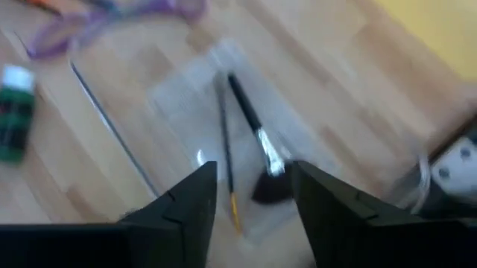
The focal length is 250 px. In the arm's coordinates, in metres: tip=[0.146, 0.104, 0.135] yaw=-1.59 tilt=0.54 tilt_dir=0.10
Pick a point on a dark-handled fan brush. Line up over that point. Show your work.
Dark-handled fan brush: pixel (273, 158)
Going straight down, the gripper lands at: (258, 175)
Offset right in the picture ≈ 0.015 m
Offset up in the picture ≈ 0.017 m
Picture right, in the arm's axes = (cos(yaw), sin(yaw)) = (cos(-1.59), sin(-1.59)) = (-0.019, -1.000)
Picture up, in the arm's axes = (-sin(yaw), cos(yaw)) = (1.000, -0.019)
Move = offset right · picture right + offset up · picture up = 0.015 · (-0.019, -1.000) + 0.017 · (1.000, -0.019) = (0.017, -0.015) m
Goal = tip + move = (0.146, 0.104) + (0.017, -0.015) = (0.163, 0.089) m
Distance to move = √(0.017² + (-0.015)²) = 0.023 m
Lined up before the move (within 0.02 m)? 0.023 ≥ 0.02, so no
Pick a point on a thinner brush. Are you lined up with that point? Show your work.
Thinner brush: pixel (227, 155)
Going straight down, the gripper lands at: (258, 175)
Offset right in the picture ≈ -0.032 m
Offset up in the picture ≈ 0.021 m
Picture right, in the arm's axes = (cos(yaw), sin(yaw)) = (cos(-1.59), sin(-1.59)) = (-0.019, -1.000)
Picture up, in the arm's axes = (-sin(yaw), cos(yaw)) = (1.000, -0.019)
Move = offset right · picture right + offset up · picture up = -0.032 · (-0.019, -1.000) + 0.021 · (1.000, -0.019) = (0.022, 0.032) m
Goal = tip + move = (0.146, 0.104) + (0.022, 0.032) = (0.168, 0.136) m
Distance to move = √(0.022² + 0.032²) = 0.039 m
Lined up (within 0.02 m)? 0.039 ≥ 0.02, so no
